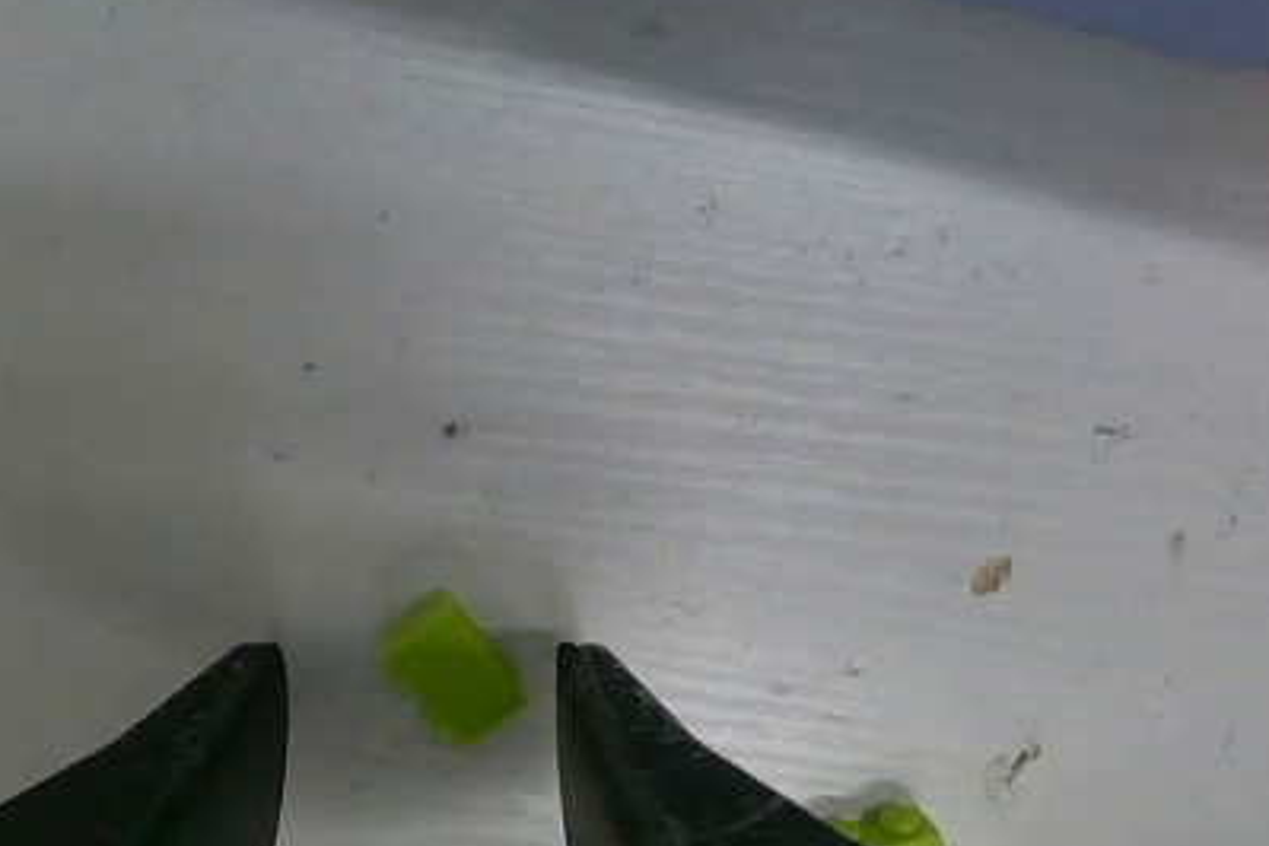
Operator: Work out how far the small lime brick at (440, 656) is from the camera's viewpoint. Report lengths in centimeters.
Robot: Approximately 14.9 centimeters
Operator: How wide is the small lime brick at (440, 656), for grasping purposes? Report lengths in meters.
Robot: Approximately 0.011 meters
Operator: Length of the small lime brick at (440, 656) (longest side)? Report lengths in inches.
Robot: Approximately 0.7 inches
